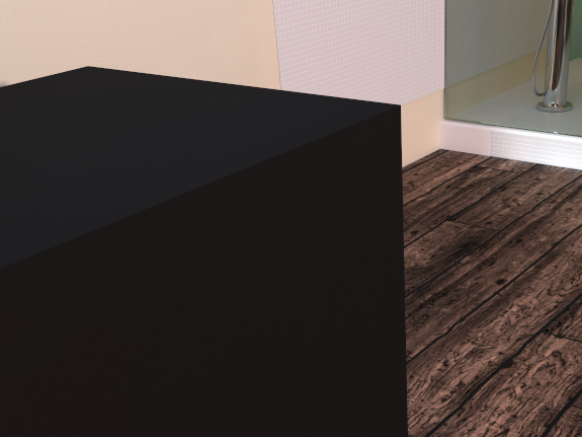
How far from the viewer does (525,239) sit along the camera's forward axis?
9.65ft

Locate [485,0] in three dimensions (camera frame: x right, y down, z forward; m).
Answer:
(0.78, -0.86, 3.63)

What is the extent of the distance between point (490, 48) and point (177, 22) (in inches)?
60.9

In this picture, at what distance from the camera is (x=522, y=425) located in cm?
196

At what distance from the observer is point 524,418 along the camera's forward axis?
1983 millimetres

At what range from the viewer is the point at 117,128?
1.51m

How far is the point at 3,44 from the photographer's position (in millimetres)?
2218

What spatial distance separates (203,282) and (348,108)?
0.46 metres

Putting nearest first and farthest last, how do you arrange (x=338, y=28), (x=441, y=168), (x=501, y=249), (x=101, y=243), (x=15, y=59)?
(x=101, y=243), (x=15, y=59), (x=501, y=249), (x=338, y=28), (x=441, y=168)

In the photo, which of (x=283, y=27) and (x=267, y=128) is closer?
(x=267, y=128)

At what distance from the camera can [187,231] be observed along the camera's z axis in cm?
119

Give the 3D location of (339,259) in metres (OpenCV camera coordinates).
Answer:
(0.08, 0.07, 1.49)

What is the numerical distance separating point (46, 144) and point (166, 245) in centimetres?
38

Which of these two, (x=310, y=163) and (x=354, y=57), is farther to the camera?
(x=354, y=57)

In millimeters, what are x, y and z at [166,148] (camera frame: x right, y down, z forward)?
(-186, -103, 1376)

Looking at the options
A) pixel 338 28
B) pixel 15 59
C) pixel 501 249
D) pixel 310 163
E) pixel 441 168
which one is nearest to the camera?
pixel 310 163

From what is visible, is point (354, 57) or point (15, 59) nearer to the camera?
point (15, 59)

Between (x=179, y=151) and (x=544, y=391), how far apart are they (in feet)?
3.83

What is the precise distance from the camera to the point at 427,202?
334 centimetres

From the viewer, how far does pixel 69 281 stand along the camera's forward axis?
3.46 feet

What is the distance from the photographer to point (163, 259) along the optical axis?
46.0 inches

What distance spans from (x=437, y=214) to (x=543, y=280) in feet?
2.12

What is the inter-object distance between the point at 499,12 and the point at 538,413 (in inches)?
81.1
